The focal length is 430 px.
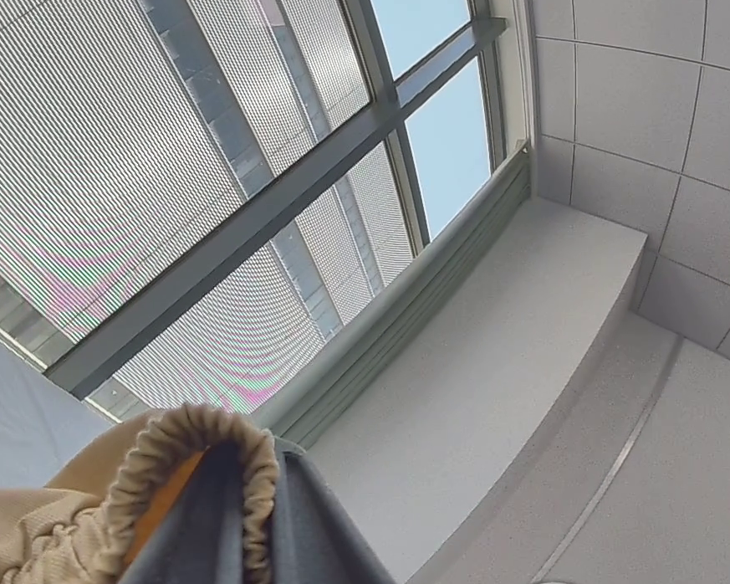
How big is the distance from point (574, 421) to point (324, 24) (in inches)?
103.20

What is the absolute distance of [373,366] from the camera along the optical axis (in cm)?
221.6

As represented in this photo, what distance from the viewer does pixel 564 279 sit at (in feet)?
8.15

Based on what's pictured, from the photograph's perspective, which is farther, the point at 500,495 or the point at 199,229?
the point at 500,495

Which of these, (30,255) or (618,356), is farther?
(618,356)

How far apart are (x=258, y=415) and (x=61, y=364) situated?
32.76 inches

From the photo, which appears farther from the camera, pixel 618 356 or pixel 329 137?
pixel 618 356

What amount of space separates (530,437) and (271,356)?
1.25 m

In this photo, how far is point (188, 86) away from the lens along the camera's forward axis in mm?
1142

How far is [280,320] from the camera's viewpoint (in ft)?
5.90

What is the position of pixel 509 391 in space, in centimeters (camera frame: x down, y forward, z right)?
(49.1, 216.3, 71.3)

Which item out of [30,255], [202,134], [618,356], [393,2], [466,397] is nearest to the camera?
[30,255]

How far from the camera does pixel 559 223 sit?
2.73m

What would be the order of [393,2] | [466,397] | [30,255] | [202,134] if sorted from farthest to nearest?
[466,397], [393,2], [202,134], [30,255]

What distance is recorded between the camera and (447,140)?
226.8 cm

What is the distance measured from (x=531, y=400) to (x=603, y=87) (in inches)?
61.32

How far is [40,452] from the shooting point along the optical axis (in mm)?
745

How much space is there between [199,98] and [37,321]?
2.900 feet

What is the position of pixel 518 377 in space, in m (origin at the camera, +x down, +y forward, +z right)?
(0.430, 2.200, 0.766)

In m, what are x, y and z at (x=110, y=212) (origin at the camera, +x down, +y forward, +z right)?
(-0.227, 1.131, -0.753)

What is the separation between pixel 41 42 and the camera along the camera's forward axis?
76.2 centimetres

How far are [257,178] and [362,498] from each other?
1480 millimetres

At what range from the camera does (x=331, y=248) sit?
1.85m
